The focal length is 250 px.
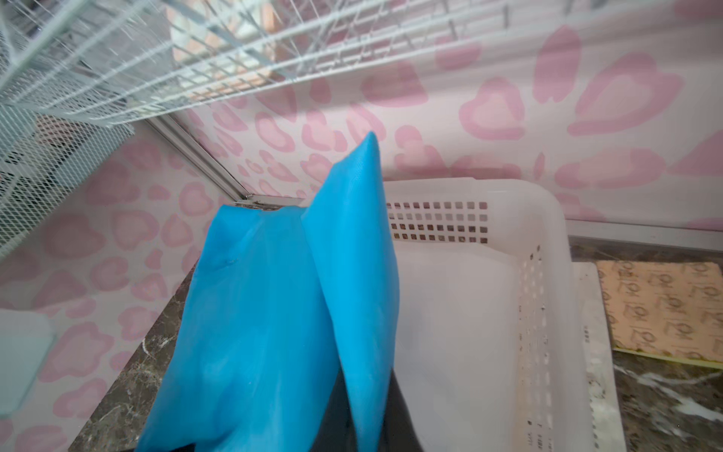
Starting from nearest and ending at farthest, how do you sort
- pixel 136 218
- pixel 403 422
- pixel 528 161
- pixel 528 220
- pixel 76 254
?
pixel 403 422 → pixel 528 220 → pixel 528 161 → pixel 76 254 → pixel 136 218

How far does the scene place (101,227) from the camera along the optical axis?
0.444 m

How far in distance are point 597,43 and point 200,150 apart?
0.611 m

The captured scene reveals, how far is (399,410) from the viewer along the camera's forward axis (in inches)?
2.64

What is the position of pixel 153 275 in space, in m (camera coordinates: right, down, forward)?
(-0.417, 0.094, 0.515)

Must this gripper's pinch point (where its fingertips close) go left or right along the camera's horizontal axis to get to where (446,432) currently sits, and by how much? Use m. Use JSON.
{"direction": "right", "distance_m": 0.078}

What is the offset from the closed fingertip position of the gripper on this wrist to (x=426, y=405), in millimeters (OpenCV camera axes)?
(64, 108, 144)

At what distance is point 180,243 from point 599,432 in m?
0.678

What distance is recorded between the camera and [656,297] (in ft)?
0.707

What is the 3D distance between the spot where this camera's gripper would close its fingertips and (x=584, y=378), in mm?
131

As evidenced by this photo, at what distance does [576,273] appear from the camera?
0.245 metres

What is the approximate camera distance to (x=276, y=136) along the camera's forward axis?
1.332 feet

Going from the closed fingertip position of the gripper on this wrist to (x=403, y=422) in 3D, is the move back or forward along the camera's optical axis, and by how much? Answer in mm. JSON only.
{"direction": "back", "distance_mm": 31}

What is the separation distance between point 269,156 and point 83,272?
1.200ft

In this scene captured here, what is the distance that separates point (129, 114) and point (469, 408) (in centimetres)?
35.9

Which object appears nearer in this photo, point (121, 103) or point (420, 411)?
point (121, 103)

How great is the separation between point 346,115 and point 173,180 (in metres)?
0.423

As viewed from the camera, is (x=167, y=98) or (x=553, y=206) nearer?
(x=167, y=98)

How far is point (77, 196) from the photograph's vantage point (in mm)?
417

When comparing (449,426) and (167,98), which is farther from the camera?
(449,426)

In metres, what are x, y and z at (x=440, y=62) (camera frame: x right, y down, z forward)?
(0.074, -0.138, 0.229)

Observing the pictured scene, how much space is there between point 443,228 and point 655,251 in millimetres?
193

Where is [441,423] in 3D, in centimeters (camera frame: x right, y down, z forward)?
(7.5, 16.6, 22.8)

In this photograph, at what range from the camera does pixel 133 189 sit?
0.474 m

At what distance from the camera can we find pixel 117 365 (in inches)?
18.99

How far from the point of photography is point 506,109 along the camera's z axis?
9.35 inches

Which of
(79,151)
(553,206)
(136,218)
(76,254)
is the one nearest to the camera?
(553,206)
